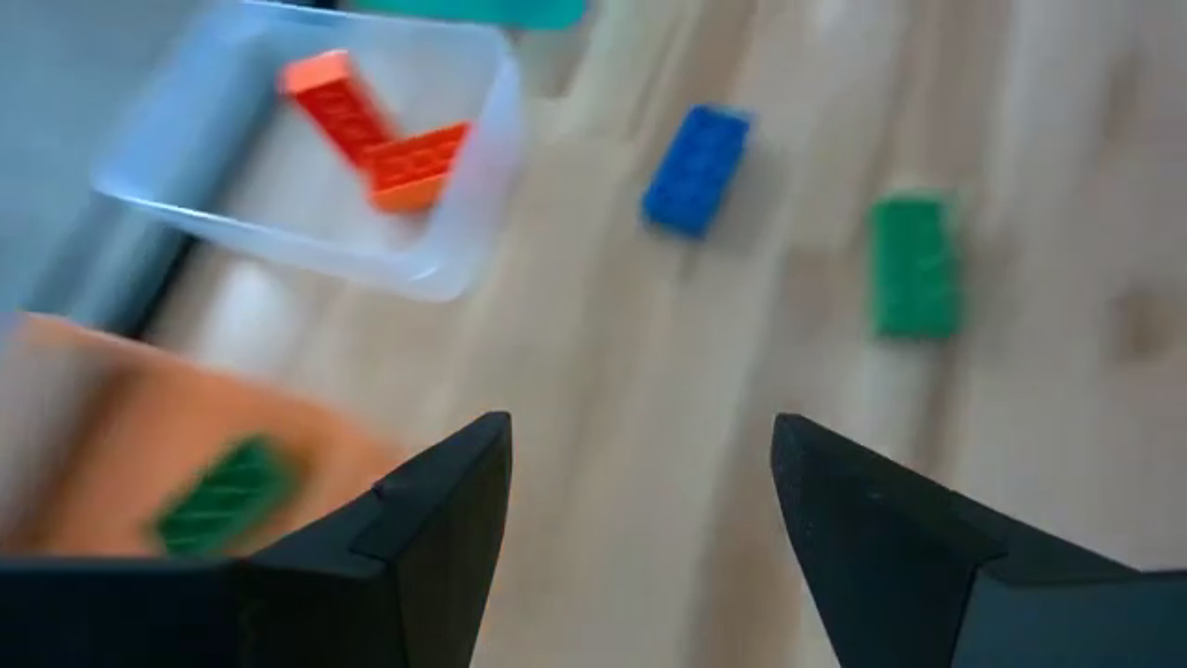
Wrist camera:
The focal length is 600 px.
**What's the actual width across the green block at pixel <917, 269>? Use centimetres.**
about 3.4 cm

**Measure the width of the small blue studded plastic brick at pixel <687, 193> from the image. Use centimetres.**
about 3.3 cm

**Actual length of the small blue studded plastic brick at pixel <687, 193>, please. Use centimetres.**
about 6.8 cm

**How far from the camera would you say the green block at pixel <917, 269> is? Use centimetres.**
about 25.6 cm

